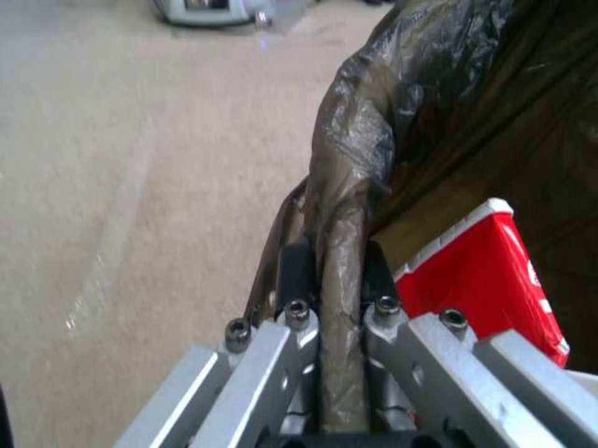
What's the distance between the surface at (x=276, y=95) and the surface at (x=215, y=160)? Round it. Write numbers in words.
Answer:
Twenty-seven centimetres.
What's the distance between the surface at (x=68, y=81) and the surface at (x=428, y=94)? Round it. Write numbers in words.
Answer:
Ninety-eight centimetres.
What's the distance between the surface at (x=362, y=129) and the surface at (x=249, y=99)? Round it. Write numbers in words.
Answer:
Seventy-three centimetres.
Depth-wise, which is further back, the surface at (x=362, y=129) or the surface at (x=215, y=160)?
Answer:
The surface at (x=215, y=160).
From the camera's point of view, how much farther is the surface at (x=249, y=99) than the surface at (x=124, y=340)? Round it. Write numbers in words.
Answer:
Forty centimetres.
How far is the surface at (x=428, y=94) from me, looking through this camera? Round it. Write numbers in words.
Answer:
Fifteen centimetres.
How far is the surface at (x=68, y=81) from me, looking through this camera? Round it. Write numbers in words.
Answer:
Eighty-one centimetres.
